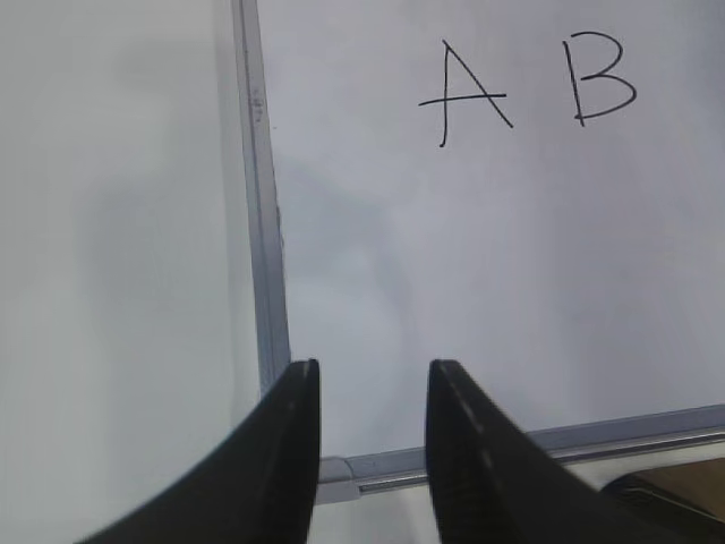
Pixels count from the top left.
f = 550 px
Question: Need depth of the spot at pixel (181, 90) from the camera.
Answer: That's 38.5 centimeters.

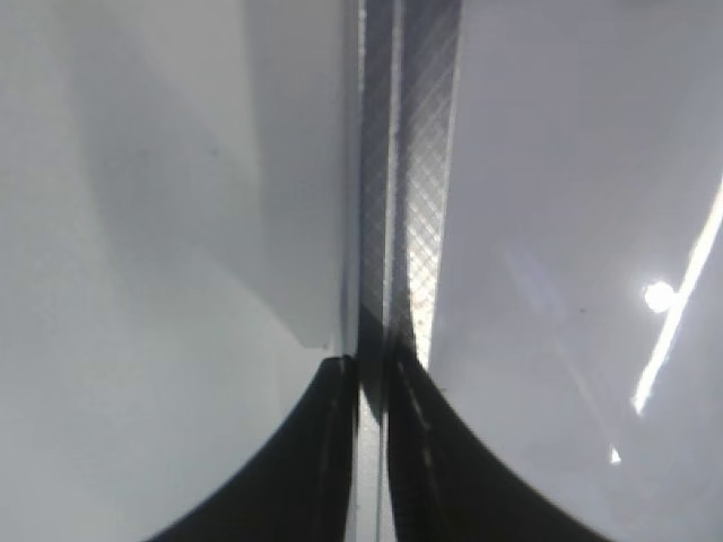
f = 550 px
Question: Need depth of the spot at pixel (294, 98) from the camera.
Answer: That's 9.8 centimeters.

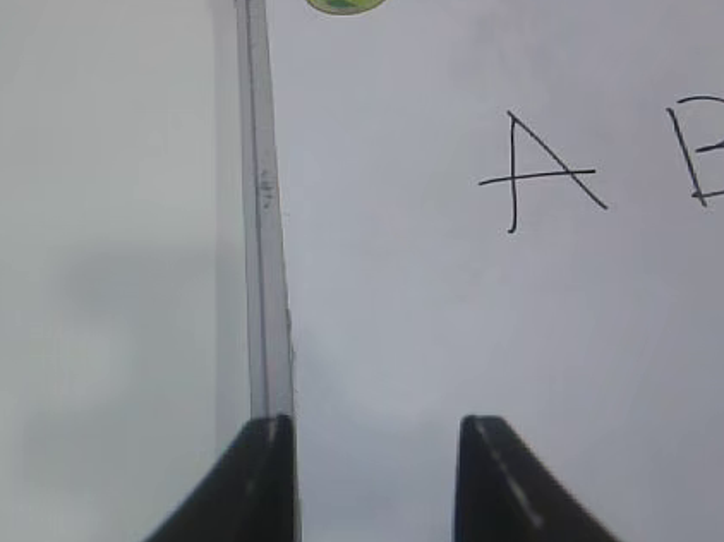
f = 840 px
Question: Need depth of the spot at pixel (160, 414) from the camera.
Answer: That's 35.9 centimeters.

